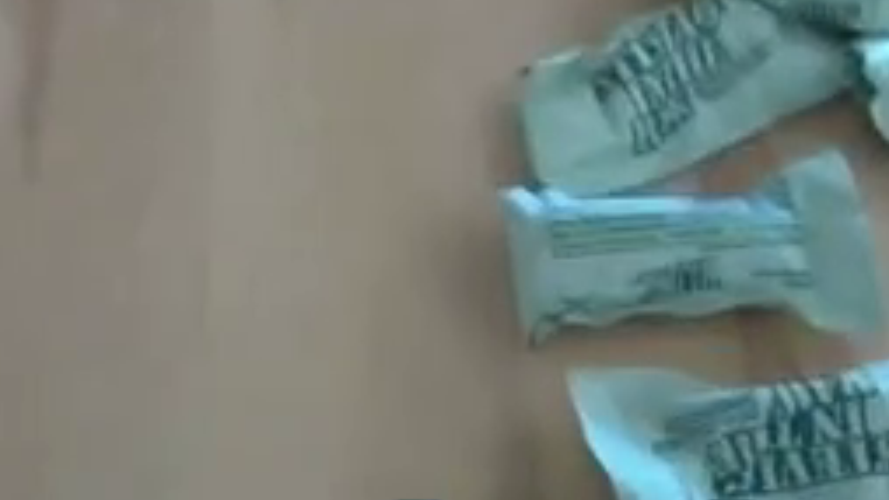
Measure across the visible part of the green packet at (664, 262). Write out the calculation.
Actual size ~ 5.4 cm
Opposite edges: (517, 279), (868, 239)
Size in pixels = sqrt((868 - 517)**2 + (279 - 239)**2) = 353 px
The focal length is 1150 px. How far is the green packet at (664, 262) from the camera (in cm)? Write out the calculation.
Distance from the camera = focal length * actual size / size in pixels = 1150 * 5.4 / 353 = 17.6 cm
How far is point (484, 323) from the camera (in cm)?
17.3
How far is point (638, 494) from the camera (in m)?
0.154
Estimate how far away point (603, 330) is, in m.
0.174
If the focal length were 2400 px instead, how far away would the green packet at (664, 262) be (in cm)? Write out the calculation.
Distance from the camera = focal length * actual size / size in pixels = 2400 * 5.4 / 353 = 36.7 cm
